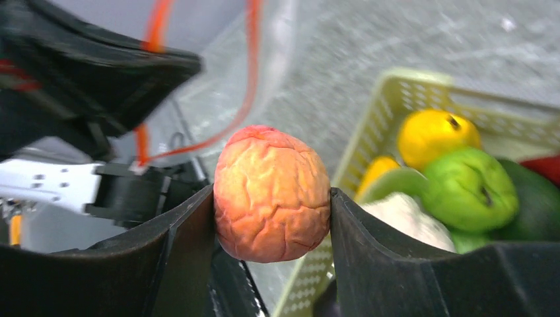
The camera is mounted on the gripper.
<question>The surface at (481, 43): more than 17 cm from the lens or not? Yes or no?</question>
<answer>yes</answer>
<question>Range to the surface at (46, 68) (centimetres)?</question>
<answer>roughly 14.5 cm</answer>
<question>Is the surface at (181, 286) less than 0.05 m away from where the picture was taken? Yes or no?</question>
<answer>no</answer>
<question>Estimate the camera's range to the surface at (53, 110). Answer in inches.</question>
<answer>roughly 6.2 in</answer>
